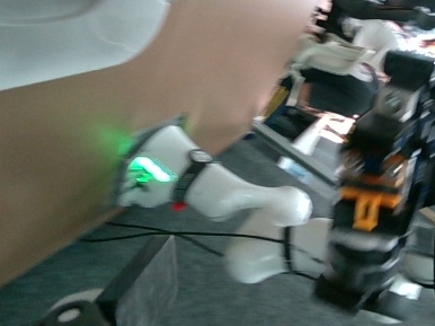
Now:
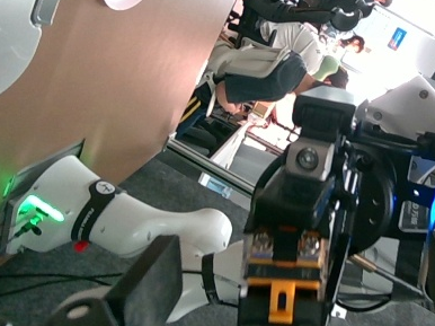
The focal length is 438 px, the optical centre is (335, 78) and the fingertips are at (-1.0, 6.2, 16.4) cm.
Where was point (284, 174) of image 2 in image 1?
[372, 114]
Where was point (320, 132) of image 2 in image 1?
[408, 83]
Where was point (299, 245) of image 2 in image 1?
[381, 167]
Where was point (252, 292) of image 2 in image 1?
[341, 203]
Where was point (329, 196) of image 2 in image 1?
[410, 135]
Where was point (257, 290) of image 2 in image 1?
[345, 202]
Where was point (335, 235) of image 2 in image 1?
[413, 179]
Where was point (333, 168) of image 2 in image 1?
[414, 114]
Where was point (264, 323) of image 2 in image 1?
[349, 227]
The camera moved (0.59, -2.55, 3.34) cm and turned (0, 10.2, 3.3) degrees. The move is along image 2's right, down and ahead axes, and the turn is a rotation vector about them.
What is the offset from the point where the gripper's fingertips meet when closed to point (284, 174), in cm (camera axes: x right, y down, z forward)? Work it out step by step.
Match in image 1: (372, 114)
Lens distortion: small
Without the rotation = (372, 114) rotated by (0, -10.2, -3.3) degrees = (296, 114)
Parallax in y = 114 - 174 = -60 px
Pixels from centre = 114 - 78 = 36 px
Depth = (focal length * move down - pixels from centre * move ahead) / parallax = (438 * (-2.55) - 36 * 3.34) / (-60) = (-1116.9 - 120.24) / (-60) = -1237.14 / (-60) = 20.6 cm
Right of the camera = (x - centre x) * depth / focal length = (284 - 335) * 20.6 / 438 = -2.4 cm
Down from the camera = (y - centre y) * depth / focal length = (174 - 78) * 20.6 / 438 = 4.5 cm
From the fingertips = (right, down, depth) - fingertips = (-2.4, 4.5, 20.6) - (-1.0, 6.2, 16.4) = (-1.4, -1.7, 4.2) cm
If I closed now, would that point be between the fingertips? no
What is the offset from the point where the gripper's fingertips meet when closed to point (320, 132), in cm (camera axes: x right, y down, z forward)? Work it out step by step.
Match in image 1: (408, 83)
Lens distortion: small
Without the rotation = (408, 83) rotated by (0, -10.2, -3.3) degrees = (330, 81)
Parallax in y = 81 - 132 = -51 px
Pixels from centre = 81 - 78 = 3 px
Depth = (focal length * move down - pixels from centre * move ahead) / parallax = (438 * (-2.55) - 3 * 3.34) / (-51) = (-1116.9 - 10.02) / (-51) = -1126.92 / (-51) = 22.1 cm
Right of the camera = (x - centre x) * depth / focal length = (320 - 335) * 22.1 / 438 = -0.8 cm
Down from the camera = (y - centre y) * depth / focal length = (132 - 78) * 22.1 / 438 = 2.7 cm
From the fingertips = (right, down, depth) - fingertips = (-0.8, 2.7, 22.1) - (-1.0, 6.2, 16.4) = (0.2, -3.5, 5.7) cm
If I closed now, would that point be between the fingertips? no
